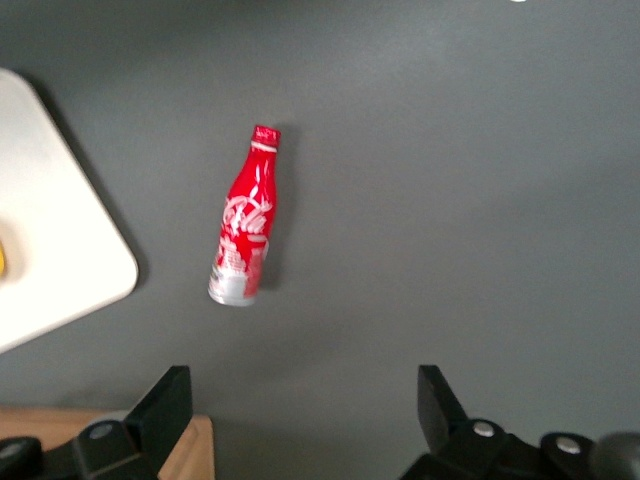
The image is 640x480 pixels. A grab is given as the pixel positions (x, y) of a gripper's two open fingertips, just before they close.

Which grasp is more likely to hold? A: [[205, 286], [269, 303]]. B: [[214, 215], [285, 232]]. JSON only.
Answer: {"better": "B", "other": "off_balance"}

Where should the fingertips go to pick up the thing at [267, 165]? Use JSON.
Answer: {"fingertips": [[218, 207], [283, 224]]}

